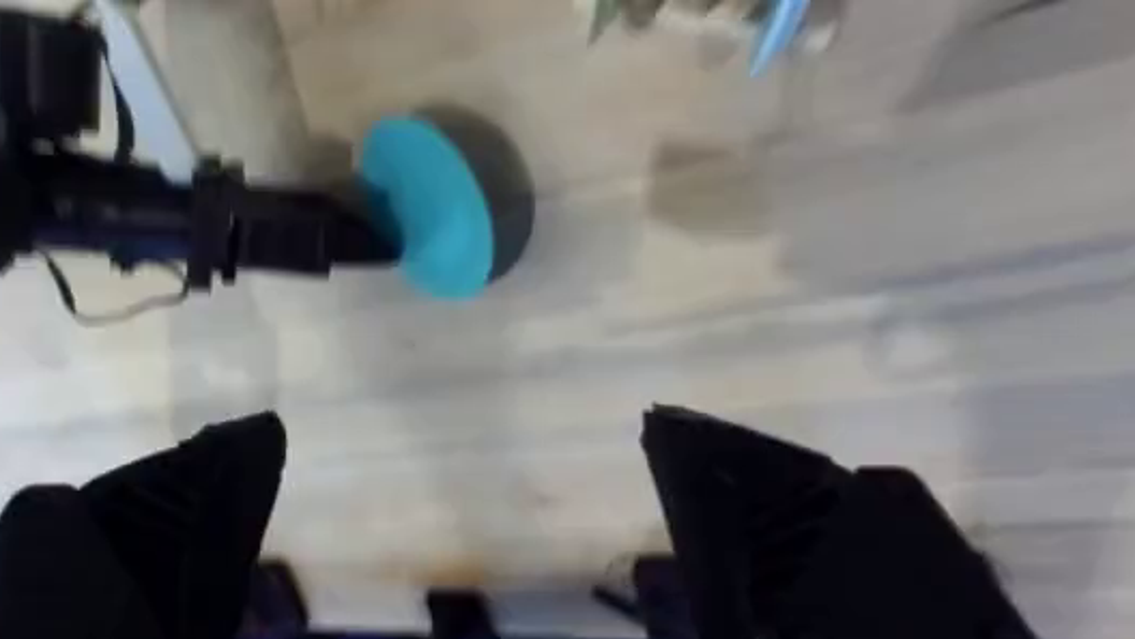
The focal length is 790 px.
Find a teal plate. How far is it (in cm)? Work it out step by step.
Position in the image: (428, 207)
Edges: (386, 119), (474, 294)
Size in the image = √((474 − 386)² + (294 − 119)²) = 196 px
Real size ≈ 11.4 cm
Distance from the camera = focal length × real size / size in the image = 790 × 11.4 / 196 = 45.9 cm
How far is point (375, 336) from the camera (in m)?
0.545
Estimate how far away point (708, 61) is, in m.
0.406
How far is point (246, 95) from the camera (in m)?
0.521
